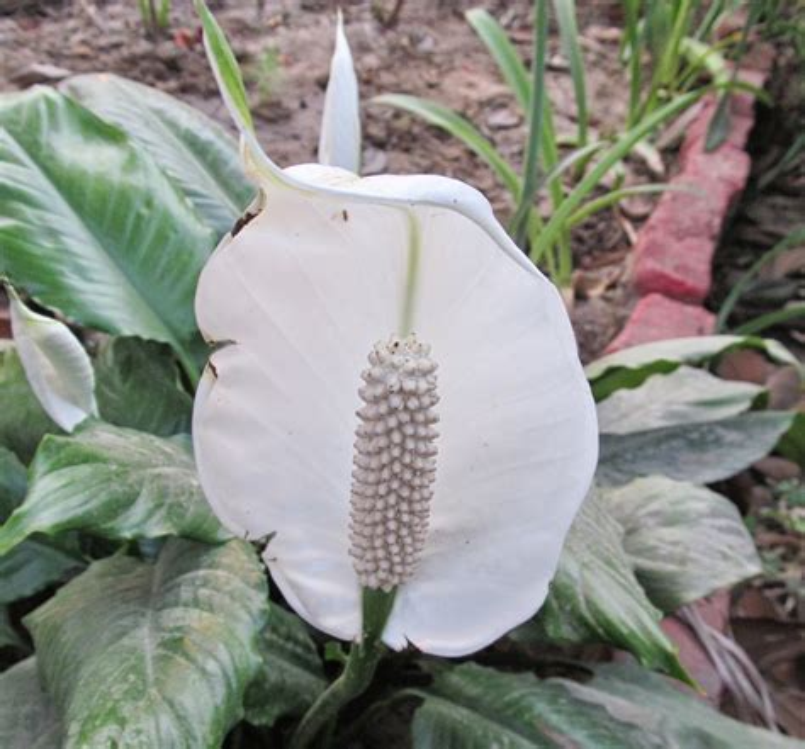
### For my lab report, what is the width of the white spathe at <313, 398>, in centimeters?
14.0

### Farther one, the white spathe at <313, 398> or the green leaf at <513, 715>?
green leaf

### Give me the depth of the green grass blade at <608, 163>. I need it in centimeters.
97.3

